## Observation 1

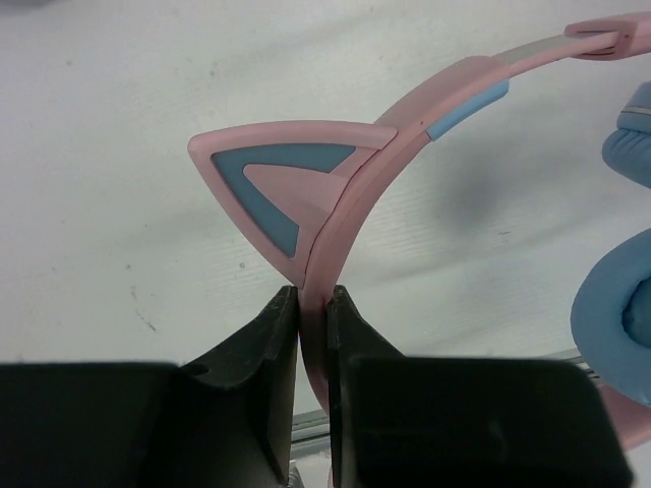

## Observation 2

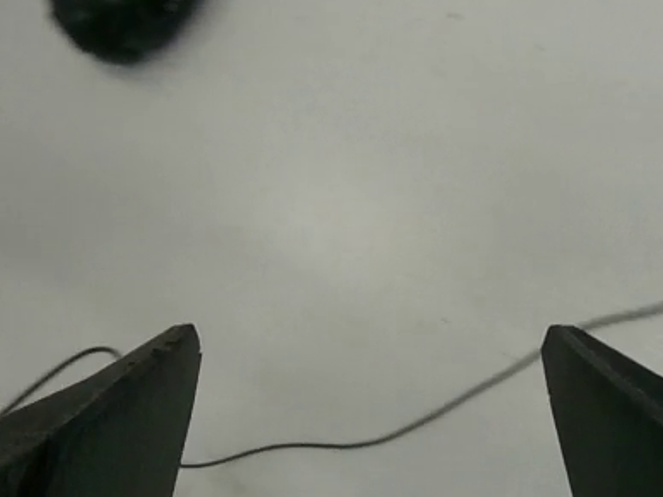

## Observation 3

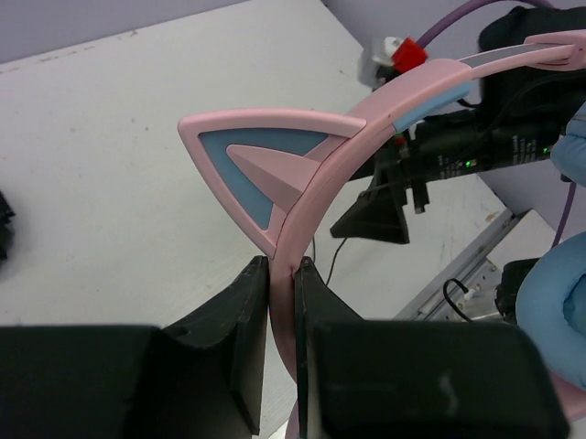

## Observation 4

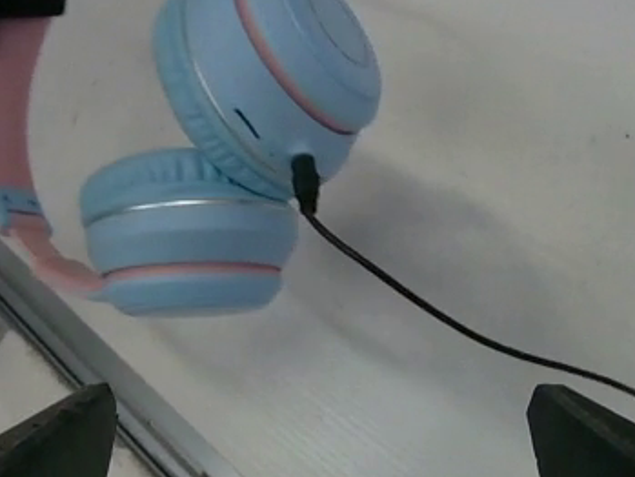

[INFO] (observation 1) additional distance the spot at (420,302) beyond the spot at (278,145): 22 cm
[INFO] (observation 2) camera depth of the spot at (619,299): 41 cm
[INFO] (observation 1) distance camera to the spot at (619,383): 16 cm
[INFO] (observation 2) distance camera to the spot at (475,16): 49 cm
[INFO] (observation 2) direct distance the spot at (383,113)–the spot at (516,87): 10 cm
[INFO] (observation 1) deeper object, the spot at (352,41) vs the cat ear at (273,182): the spot at (352,41)
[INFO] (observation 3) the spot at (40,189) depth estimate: 50 cm
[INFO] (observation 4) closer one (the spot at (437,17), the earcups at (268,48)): the earcups at (268,48)
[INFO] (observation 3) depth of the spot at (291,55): 75 cm
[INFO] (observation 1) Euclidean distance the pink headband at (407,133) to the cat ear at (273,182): 4 cm
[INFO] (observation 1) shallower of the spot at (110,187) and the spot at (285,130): the spot at (285,130)
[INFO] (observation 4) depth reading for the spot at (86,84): 59 cm
